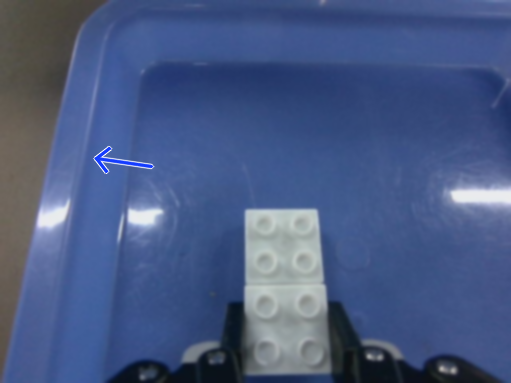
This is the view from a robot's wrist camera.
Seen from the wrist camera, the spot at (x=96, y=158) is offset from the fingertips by 8.6 centimeters left.
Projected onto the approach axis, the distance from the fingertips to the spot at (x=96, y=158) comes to 1.9 centimeters.
